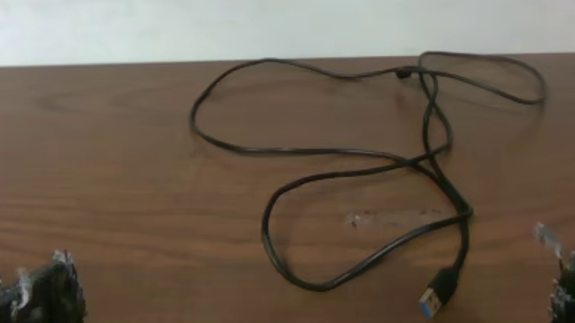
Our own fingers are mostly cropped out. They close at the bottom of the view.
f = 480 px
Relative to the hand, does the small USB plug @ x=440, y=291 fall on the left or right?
Going by the photo, right.
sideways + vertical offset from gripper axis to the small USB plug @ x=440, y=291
Move the gripper 8.0cm right and 13.6cm down.
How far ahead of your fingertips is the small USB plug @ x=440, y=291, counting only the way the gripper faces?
About 15.2cm, forward only.
